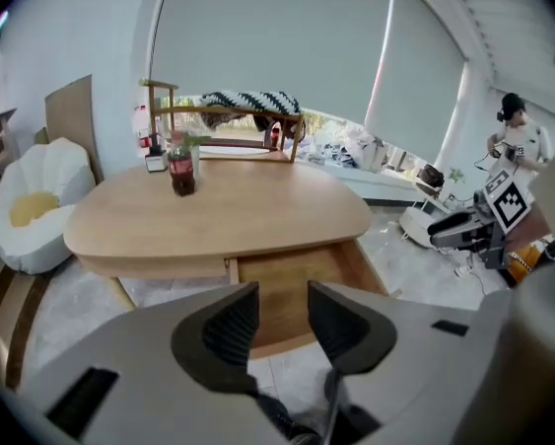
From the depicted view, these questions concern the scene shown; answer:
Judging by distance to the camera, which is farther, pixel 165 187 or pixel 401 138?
pixel 401 138

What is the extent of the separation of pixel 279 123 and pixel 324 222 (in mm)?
860

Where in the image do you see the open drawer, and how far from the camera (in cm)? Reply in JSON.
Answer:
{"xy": [296, 274], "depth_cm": 37.5}

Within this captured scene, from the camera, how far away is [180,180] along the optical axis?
0.337 m

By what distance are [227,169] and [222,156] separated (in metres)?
0.215

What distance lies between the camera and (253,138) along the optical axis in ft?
3.657

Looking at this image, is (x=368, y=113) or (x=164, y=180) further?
(x=368, y=113)

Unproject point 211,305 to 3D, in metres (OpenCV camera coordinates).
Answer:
(-0.043, 0.054, 0.087)

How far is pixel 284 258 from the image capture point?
402 millimetres

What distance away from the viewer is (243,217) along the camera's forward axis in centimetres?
34.4

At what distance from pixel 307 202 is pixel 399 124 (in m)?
1.614

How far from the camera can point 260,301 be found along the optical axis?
1.034 ft

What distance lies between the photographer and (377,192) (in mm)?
1371

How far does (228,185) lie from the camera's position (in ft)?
1.489

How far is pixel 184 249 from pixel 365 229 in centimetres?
43.3

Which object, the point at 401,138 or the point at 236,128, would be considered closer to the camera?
the point at 236,128

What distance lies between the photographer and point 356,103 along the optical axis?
3.018 feet

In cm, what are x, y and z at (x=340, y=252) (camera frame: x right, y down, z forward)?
(19.8, 9.6, 44.6)
